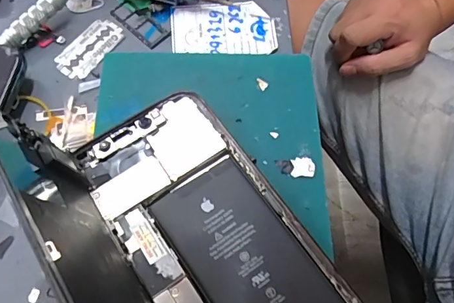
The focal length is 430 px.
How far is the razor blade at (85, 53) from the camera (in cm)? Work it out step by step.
Opposite edges: (115, 21), (64, 75)
Physical size ≈ 4.2 cm
Size in the image = √((115 - 64)² + (75 - 21)²) = 74 px
Depth = focal length · physical size / size in the image = 430 · 4.2 / 74 = 24.4 cm
